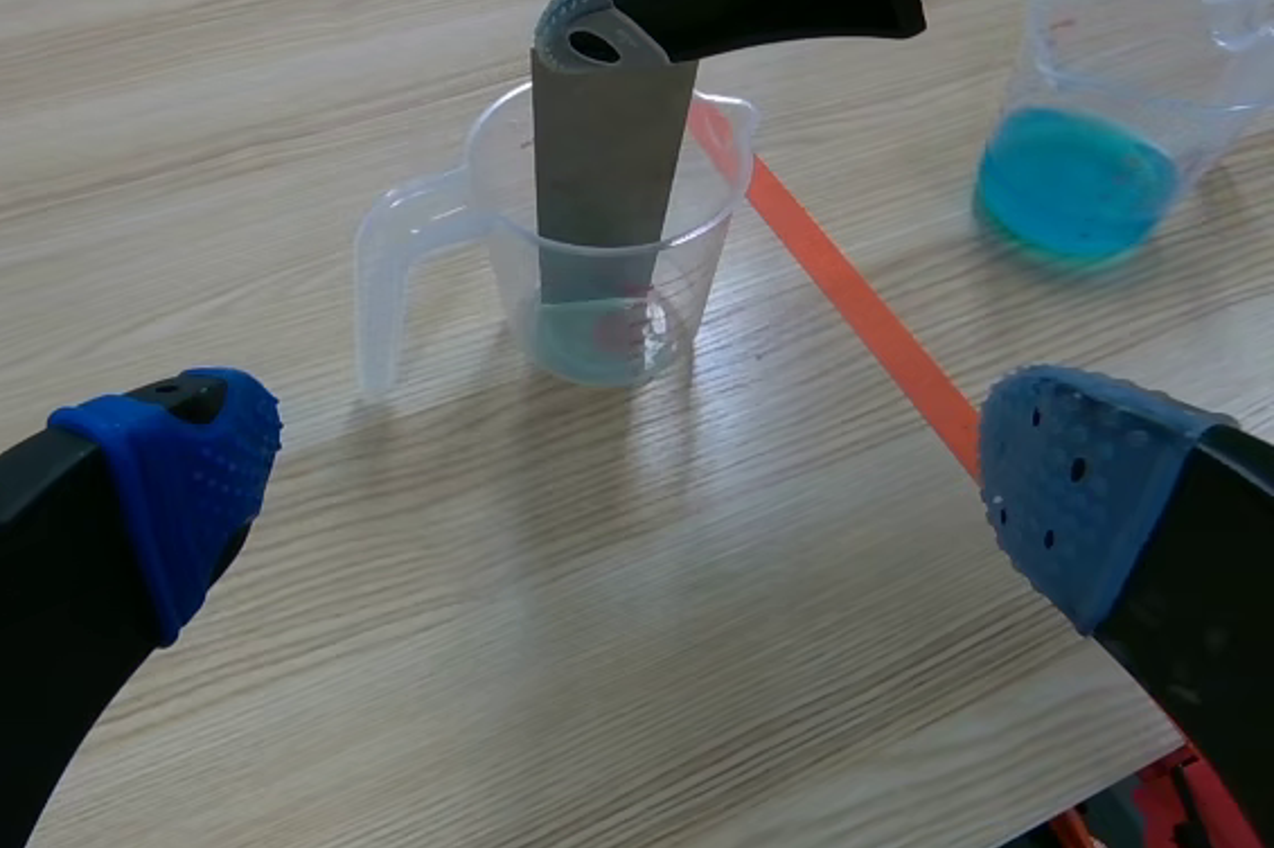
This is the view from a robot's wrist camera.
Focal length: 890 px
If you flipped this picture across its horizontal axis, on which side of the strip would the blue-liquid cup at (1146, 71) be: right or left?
right
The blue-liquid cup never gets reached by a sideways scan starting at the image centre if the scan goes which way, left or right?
left
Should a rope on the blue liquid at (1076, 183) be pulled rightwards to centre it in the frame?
no
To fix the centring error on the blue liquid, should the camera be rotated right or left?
right
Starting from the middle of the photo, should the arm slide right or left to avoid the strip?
left
